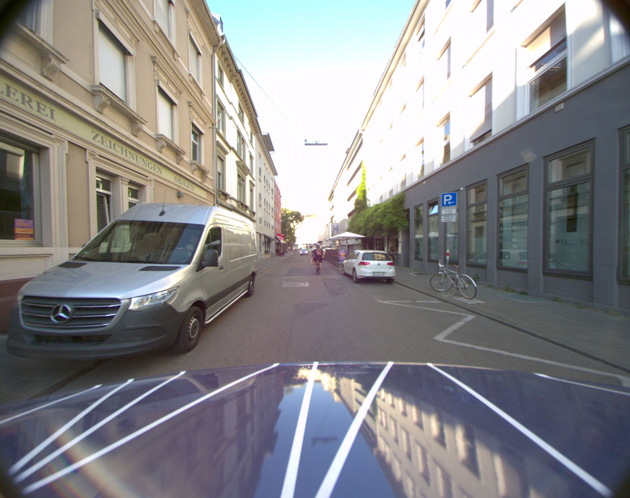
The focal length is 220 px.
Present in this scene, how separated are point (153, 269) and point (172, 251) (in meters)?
1.42

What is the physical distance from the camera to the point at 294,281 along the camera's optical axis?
11160mm

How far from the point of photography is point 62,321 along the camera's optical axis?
2431 millimetres

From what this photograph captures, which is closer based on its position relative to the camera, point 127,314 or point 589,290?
point 127,314

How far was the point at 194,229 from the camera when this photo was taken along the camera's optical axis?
4035 mm

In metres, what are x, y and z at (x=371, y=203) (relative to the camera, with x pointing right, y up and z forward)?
(5.46, 4.71, 21.93)

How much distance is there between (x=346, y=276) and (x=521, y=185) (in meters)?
7.89

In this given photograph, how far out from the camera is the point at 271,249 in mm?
33826

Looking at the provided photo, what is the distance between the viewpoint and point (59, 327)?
248 centimetres

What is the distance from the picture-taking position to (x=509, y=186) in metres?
7.42

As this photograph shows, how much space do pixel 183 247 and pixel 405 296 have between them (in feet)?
22.7

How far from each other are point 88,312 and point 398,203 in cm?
1507

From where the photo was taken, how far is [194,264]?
3612mm

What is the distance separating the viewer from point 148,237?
4.81 m

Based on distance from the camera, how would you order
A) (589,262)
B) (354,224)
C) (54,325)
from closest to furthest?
(54,325), (589,262), (354,224)

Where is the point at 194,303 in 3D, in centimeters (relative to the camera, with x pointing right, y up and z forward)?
(-198, -85, 360)

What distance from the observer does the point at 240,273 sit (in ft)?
19.6

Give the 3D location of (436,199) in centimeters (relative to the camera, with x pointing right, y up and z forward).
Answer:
(593, 259, 1094)

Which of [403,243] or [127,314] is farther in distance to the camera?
[403,243]

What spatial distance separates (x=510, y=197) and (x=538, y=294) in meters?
3.03

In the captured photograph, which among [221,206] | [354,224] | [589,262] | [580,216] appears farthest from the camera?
[354,224]

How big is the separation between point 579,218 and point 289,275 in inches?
462

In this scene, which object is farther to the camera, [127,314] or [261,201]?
[261,201]
